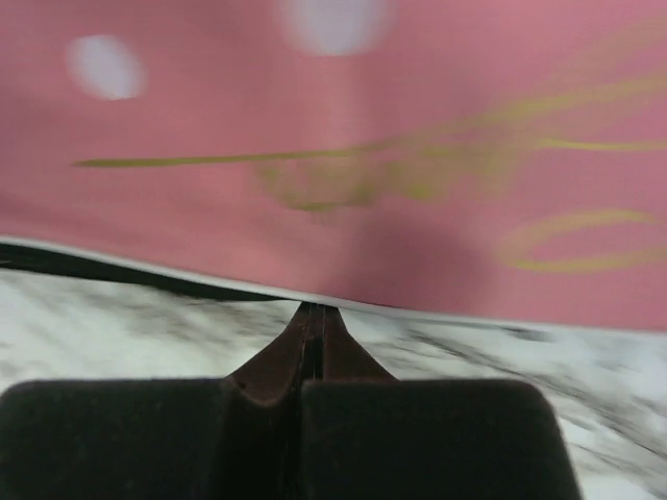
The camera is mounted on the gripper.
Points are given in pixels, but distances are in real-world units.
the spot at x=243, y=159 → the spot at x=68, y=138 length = 57 mm
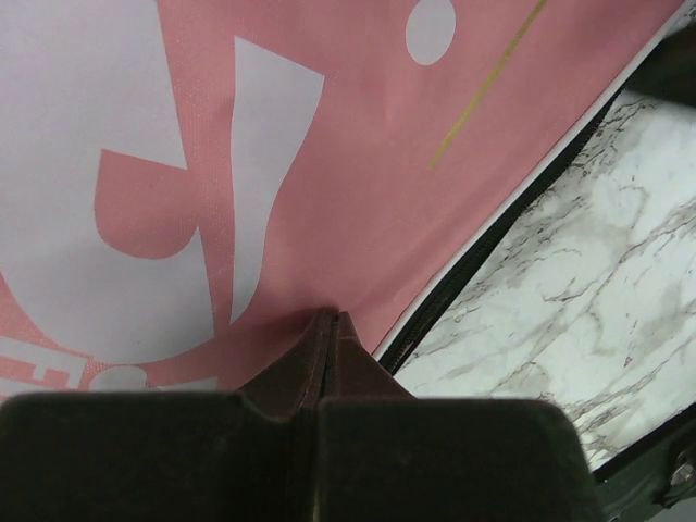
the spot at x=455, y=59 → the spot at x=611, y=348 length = 212 mm
